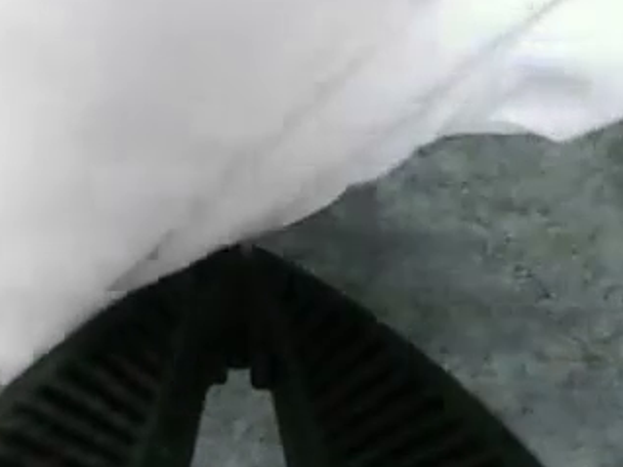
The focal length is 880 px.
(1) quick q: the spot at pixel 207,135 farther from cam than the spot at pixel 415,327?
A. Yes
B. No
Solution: B
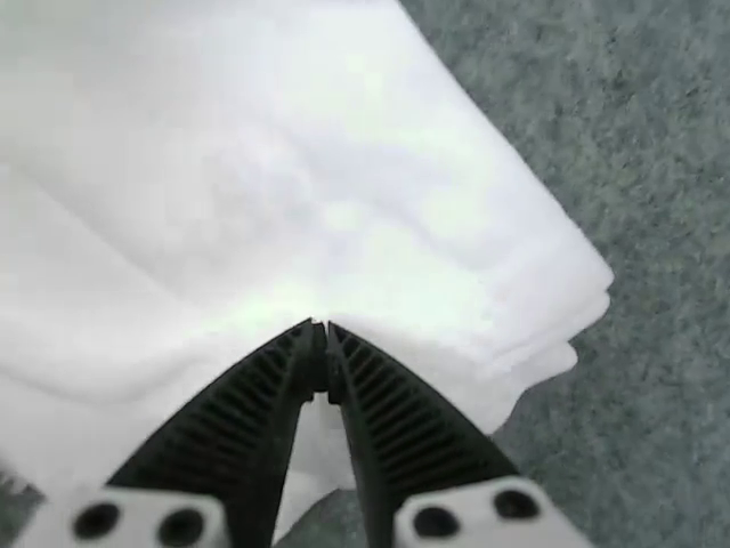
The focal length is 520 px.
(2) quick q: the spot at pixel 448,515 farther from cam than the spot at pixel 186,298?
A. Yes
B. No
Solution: B
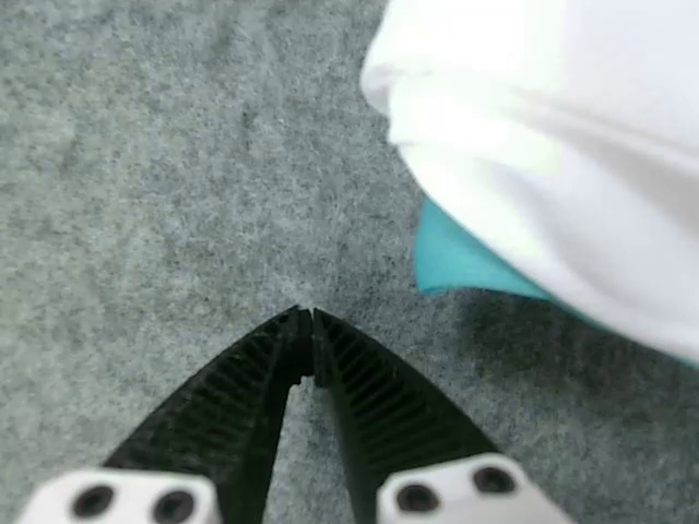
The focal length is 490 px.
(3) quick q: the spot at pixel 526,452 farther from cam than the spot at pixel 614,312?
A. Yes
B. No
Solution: A
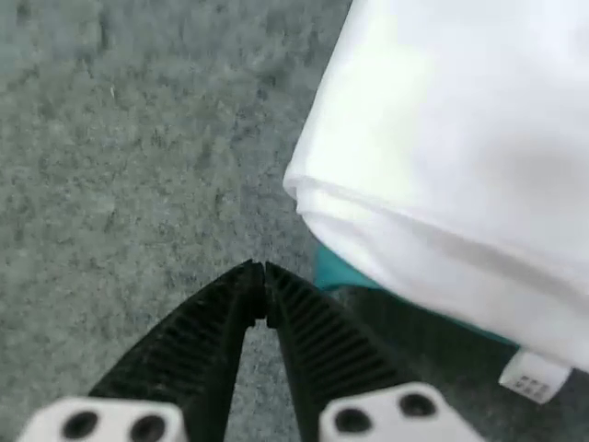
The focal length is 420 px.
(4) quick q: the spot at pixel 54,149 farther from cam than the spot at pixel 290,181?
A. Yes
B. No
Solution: A
